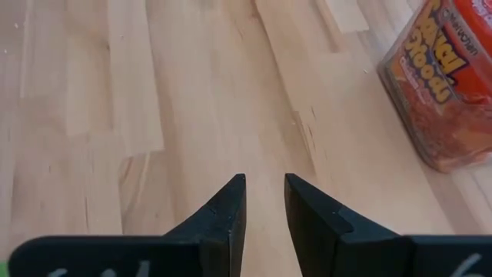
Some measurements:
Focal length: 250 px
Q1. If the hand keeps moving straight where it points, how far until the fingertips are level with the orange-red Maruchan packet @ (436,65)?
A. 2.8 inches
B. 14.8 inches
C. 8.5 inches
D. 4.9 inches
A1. D

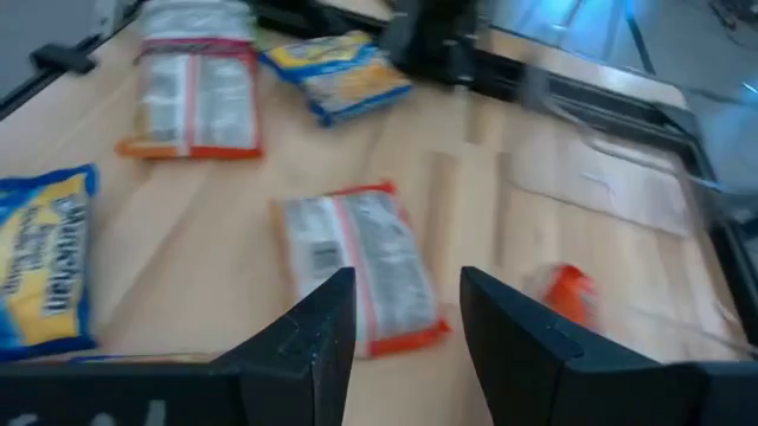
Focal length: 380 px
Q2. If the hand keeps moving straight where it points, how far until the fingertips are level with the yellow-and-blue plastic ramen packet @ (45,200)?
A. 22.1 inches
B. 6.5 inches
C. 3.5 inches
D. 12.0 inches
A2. B

